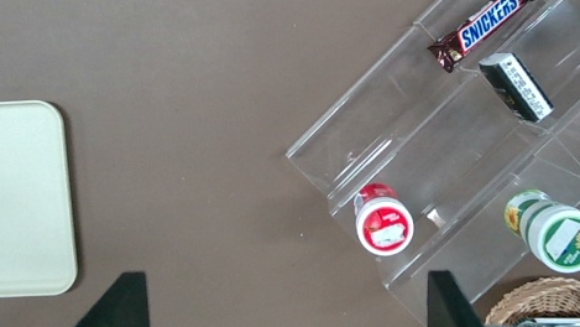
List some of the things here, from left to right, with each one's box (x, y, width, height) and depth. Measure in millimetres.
white red-label bottle: [354, 183, 60, 73], 430 mm
small black box: [479, 53, 74, 70], 460 mm

